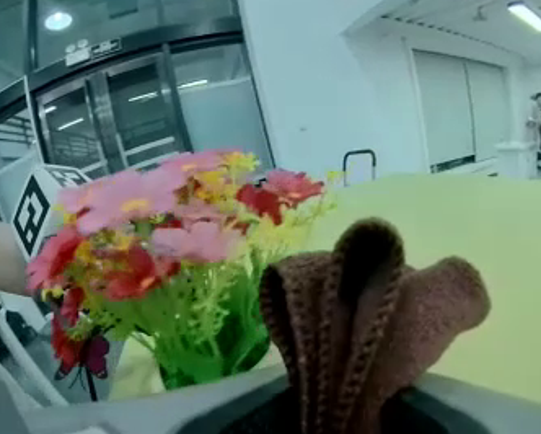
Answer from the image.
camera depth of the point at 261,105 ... 9 feet
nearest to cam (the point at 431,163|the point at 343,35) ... the point at 343,35
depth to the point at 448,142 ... 12 feet
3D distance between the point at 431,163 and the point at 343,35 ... 8 feet
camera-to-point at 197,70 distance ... 9 feet
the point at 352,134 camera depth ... 10 feet
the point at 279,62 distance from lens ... 9 feet
